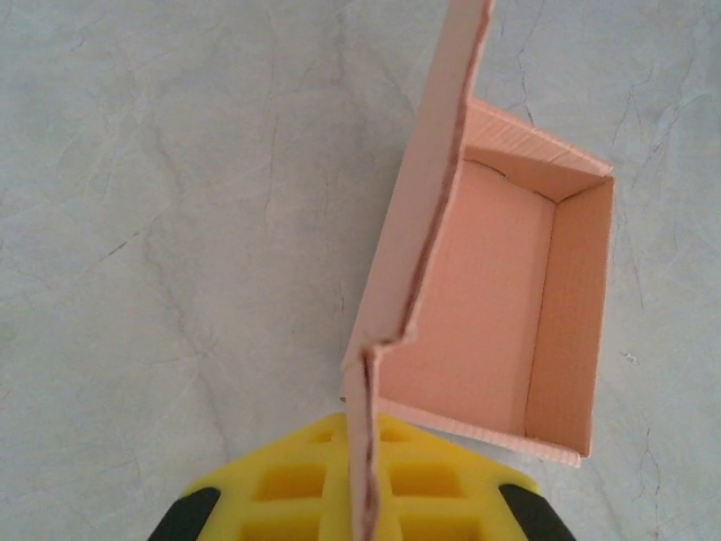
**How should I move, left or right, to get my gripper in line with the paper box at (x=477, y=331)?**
Right.

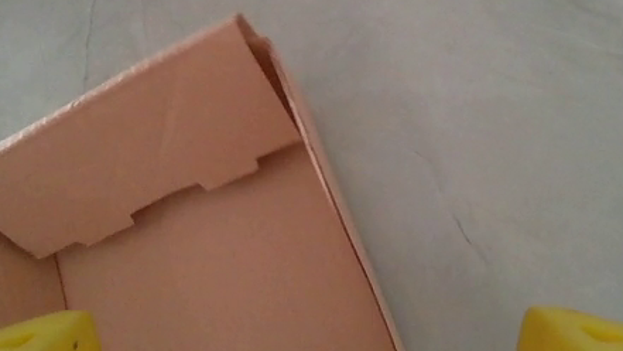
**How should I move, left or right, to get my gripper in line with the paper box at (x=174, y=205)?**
Left.

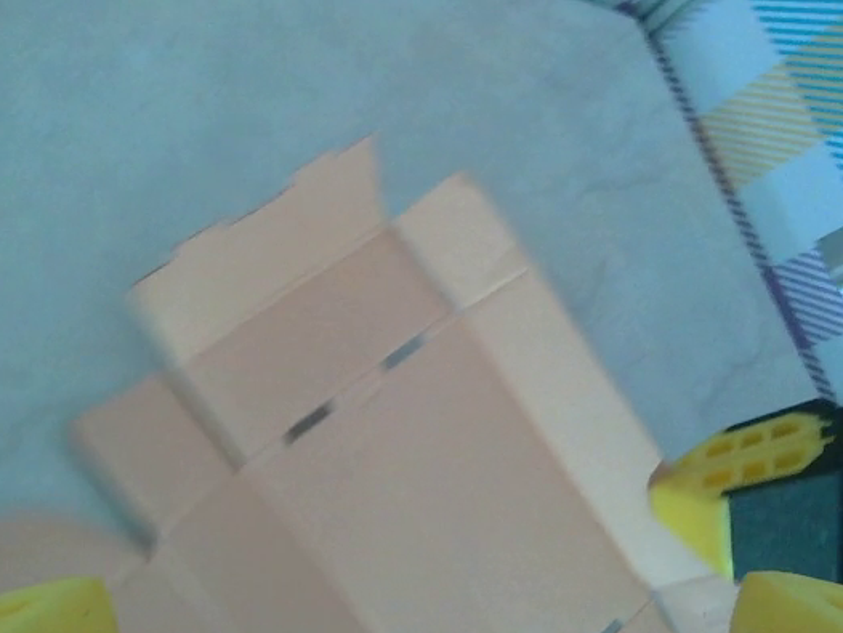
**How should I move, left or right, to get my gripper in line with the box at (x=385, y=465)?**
Left.

